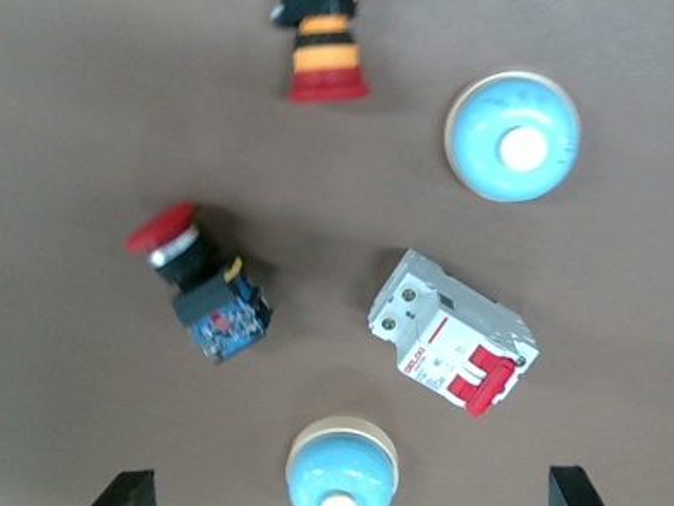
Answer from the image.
Comparing the surface at 145,350 and the surface at 153,33, the more distant object is the surface at 145,350.
The surface at 238,145 is at a depth of 341 mm.
Measured from the camera, the surface at 136,214 is 357 mm away.
From the lens, the surface at 508,499 is about 394 mm away.
The Euclidean distance from the surface at 136,214 to the surface at 153,33 measures 92 mm.
The surface at 238,145 and the surface at 428,188 sit about 99 mm from each other.
The estimated depth of the surface at 442,88 from the camera is 323 mm.
A string stretched from the surface at 145,350 to the surface at 442,88 would measure 216 mm.
